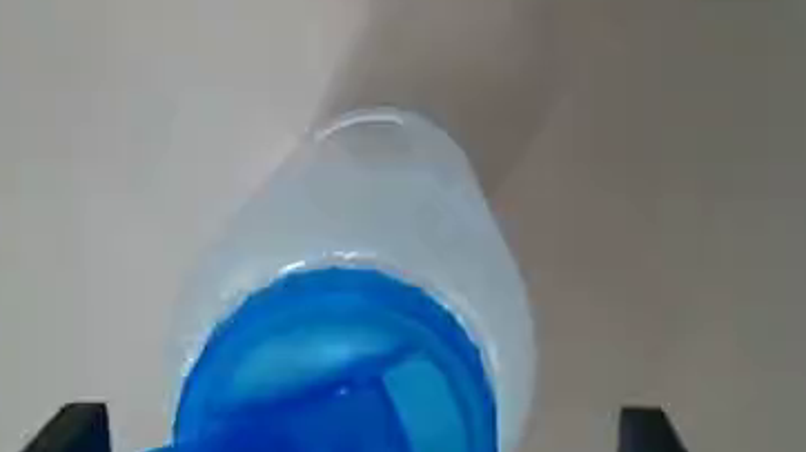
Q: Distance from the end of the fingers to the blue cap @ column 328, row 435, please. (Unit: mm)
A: Looks like 10 mm.
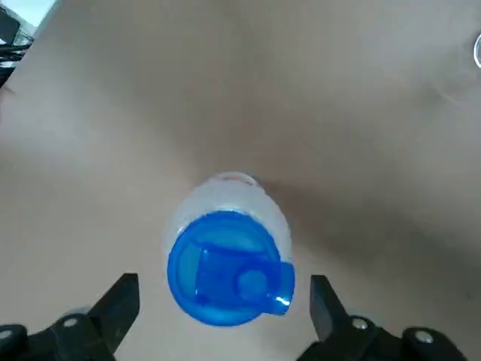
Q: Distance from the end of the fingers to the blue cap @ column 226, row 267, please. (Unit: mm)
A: Looks like 14 mm.
